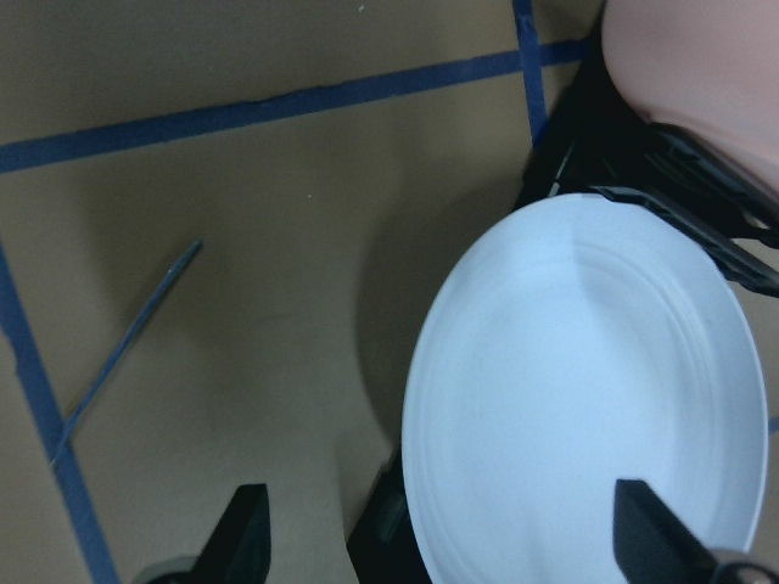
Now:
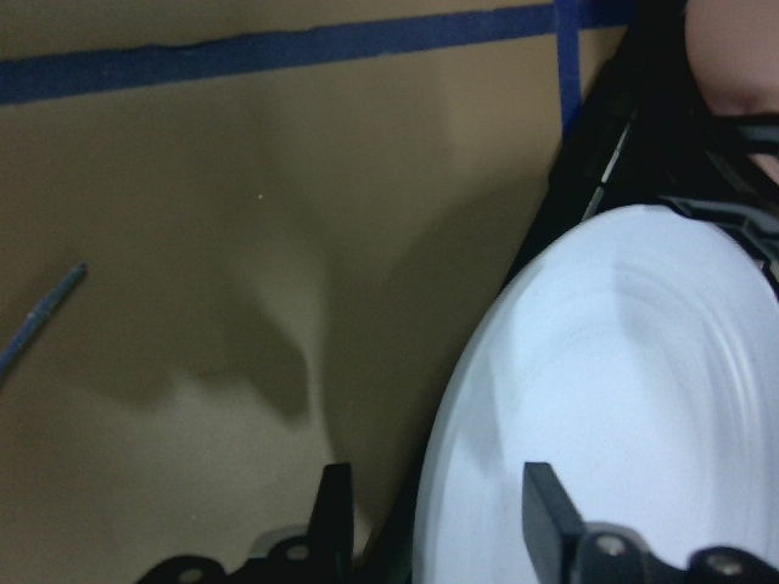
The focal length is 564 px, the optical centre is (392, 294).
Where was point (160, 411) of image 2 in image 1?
[245, 340]
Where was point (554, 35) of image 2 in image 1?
[521, 73]
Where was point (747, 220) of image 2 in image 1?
[648, 201]
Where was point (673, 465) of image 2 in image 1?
[643, 405]
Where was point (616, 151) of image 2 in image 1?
[566, 157]
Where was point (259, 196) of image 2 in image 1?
[309, 195]
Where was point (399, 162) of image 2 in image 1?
[406, 170]
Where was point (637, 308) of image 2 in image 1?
[597, 274]
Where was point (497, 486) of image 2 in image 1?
[482, 401]
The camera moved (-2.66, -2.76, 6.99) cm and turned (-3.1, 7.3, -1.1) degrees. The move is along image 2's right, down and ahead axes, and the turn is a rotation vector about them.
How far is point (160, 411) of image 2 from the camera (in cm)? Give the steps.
Match in image 1: (245, 340)
Lens distortion: small
With the camera's turn undone = (245, 340) rotated by (3.1, -7.3, 1.1) degrees = (165, 307)
Disparity in y = 307 - 411 = -104 px
Pixels from centre = 307 - 294 = 13 px
Depth = (focal length * move down - pixels from centre * move ahead) / disparity = (564 * (-2.76) - 13 * 6.99) / (-104) = (-1556.64 - 90.87) / (-104) = -1647.51 / (-104) = 15.8 cm
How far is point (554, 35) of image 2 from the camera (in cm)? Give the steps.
Match in image 1: (521, 73)
Lens distortion: small
With the camera's turn undone = (521, 73) rotated by (3.1, -7.3, 1.1) degrees = (454, 44)
Disparity in x = 454 - 554 = -100 px
Pixels from centre = 454 - 392 = 62 px
Depth = (focal length * move right - pixels from centre * move ahead) / disparity = (564 * (-2.66) - 62 * 6.99) / (-100) = (-1500.24 - 433.38) / (-100) = -1933.62 / (-100) = 19.3 cm
